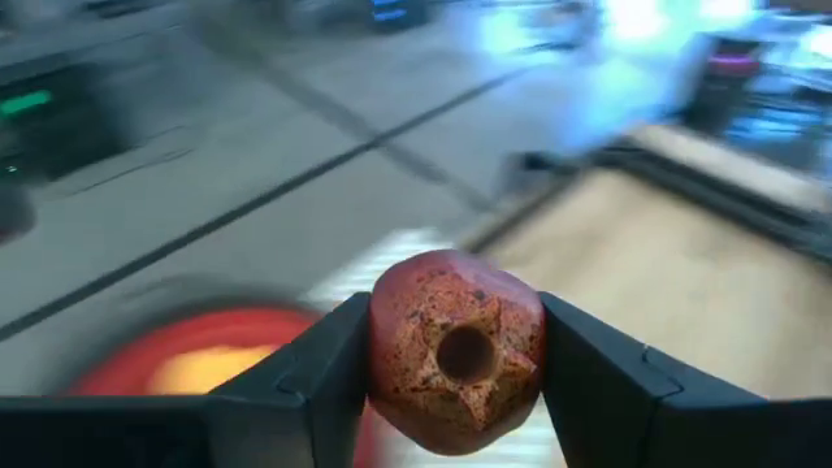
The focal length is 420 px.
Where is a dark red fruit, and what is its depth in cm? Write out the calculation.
Position in the image: (458, 338)
Edge pixels: (371, 351), (544, 353)
Size in the image = √((544 − 371)² + (353 − 351)²) = 173 px
True size ≈ 3.7 cm
Distance = focal length × true size / size in the image = 420 × 3.7 / 173 = 9.0 cm
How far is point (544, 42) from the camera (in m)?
3.170
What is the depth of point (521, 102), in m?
2.617
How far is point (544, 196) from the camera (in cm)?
65.6
